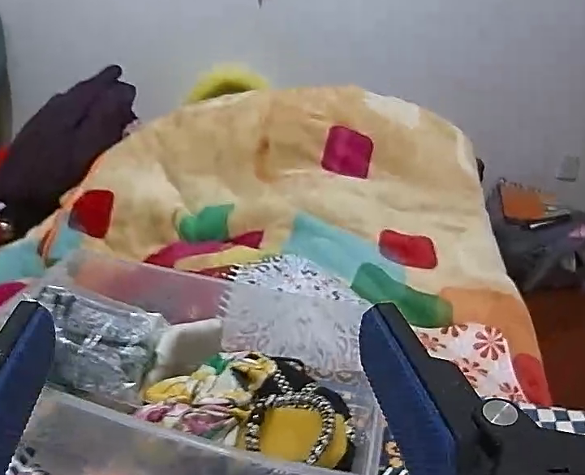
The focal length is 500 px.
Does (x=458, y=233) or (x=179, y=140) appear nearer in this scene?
(x=458, y=233)

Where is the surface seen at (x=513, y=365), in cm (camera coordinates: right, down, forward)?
(24.0, 13.9, 49.2)

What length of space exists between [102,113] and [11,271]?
1.464ft

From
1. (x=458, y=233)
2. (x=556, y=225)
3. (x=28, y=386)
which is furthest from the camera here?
(x=556, y=225)

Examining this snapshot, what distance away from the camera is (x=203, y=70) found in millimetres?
1642

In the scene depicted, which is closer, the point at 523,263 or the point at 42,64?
the point at 523,263

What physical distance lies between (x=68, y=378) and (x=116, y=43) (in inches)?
64.22

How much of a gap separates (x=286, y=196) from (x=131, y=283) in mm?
397

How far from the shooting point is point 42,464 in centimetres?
27.3

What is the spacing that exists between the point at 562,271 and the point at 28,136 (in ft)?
5.017

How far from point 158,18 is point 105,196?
101.7 cm

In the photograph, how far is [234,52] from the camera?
1604mm

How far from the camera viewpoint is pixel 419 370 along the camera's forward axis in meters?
0.097

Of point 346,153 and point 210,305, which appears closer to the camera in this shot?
point 210,305

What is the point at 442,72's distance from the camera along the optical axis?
1.579 meters

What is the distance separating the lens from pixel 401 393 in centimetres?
9.9

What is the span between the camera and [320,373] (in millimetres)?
408

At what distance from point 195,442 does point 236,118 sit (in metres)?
0.736

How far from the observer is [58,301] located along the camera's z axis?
0.870 feet

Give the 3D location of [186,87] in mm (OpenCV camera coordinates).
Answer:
(-366, -527, 1675)

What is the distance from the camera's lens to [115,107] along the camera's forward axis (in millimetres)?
1029

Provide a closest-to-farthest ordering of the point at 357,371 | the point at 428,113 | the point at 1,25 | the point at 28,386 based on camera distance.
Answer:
1. the point at 28,386
2. the point at 357,371
3. the point at 428,113
4. the point at 1,25

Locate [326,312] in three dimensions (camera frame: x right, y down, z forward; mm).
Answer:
(32, 68, 452)
